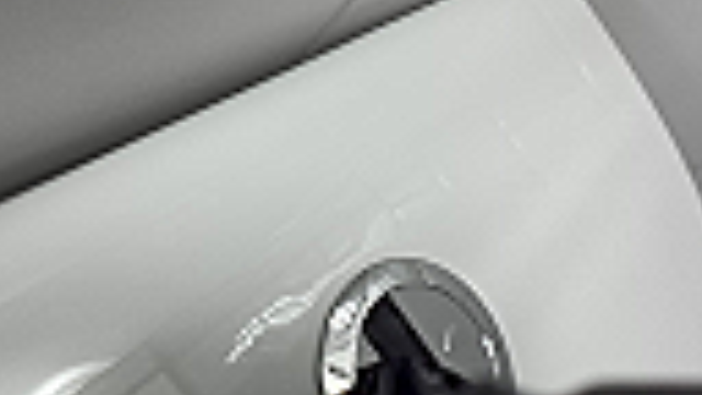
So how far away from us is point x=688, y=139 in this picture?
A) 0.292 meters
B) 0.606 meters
A
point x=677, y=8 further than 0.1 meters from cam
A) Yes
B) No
A
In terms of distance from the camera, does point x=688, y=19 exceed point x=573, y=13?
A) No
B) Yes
A
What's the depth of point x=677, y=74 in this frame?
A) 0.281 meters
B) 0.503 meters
A
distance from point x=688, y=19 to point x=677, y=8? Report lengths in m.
0.008 meters
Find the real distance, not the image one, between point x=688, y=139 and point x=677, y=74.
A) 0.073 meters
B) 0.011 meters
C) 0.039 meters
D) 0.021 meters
C
